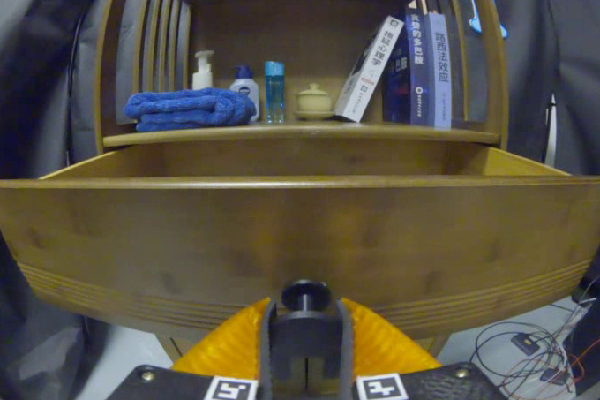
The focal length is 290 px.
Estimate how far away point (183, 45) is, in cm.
54.6
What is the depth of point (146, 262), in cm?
15.6
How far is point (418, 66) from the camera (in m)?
0.453
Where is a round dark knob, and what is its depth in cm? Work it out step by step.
Location: (313, 290)
Endpoints: (281, 295), (330, 295)
Apparent size = 330 - 281 = 49 px
True size: about 2.7 cm
Distance = focal length * true size / apparent size = 290 * 2.7 / 49 = 16.0 cm
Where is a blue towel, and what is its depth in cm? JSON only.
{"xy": [191, 108], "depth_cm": 35.5}
